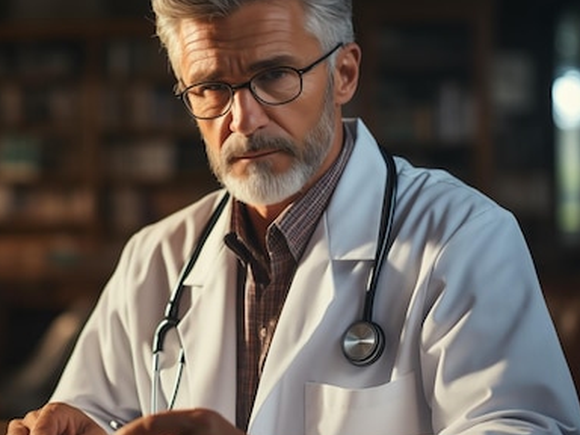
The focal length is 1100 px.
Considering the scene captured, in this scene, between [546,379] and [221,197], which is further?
[221,197]

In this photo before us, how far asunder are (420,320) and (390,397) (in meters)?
0.10

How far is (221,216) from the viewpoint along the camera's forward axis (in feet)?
5.50

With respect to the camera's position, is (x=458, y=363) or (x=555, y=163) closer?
(x=458, y=363)

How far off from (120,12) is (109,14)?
81 mm

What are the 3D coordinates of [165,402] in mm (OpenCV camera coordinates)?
(-179, 266, 1573)

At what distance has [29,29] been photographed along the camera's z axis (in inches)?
283

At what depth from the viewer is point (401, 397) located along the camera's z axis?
4.44 ft

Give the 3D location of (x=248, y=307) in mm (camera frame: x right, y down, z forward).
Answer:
(-59, 128, 1566)

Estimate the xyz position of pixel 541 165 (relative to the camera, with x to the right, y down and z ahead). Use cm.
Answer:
(179, -37, 800)

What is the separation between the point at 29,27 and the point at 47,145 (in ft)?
2.58

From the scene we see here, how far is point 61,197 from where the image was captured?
7.30m

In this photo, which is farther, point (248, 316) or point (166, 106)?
point (166, 106)

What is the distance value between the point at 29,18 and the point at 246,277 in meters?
6.10

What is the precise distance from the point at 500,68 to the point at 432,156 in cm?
86

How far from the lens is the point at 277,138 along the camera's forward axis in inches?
59.4

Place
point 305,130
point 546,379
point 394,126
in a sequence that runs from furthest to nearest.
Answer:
point 394,126 → point 305,130 → point 546,379

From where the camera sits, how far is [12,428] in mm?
1325

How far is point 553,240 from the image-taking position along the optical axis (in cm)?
736

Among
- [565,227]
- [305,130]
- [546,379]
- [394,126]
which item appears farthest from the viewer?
[565,227]

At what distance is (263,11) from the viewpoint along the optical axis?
4.83 feet

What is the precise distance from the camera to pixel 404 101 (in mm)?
7104

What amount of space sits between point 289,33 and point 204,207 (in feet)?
1.20
